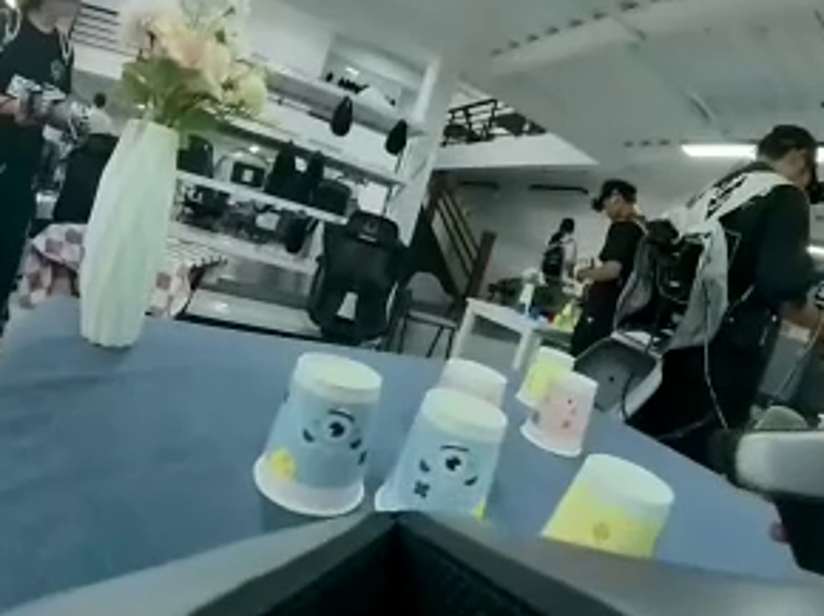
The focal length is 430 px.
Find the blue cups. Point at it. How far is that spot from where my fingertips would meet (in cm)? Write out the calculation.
Where the fingertips would meet: at (415, 504), depth ≈ 11.0 cm
Blue cups: at (322, 432), depth ≈ 24.1 cm
Forward = object depth − fingertip depth = 24.1 − 11.0 = 13.1 cm
Right of the fingertips ≈ -4.5 cm
Down from the fingertips ≈ 1.9 cm
Distance = √(forward² + right² + down²) = √(13.1² + (-4.5)² + 1.9²) = 14.0 cm
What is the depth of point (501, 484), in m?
0.343
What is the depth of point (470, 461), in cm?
24.2
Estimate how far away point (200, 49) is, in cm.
32.2
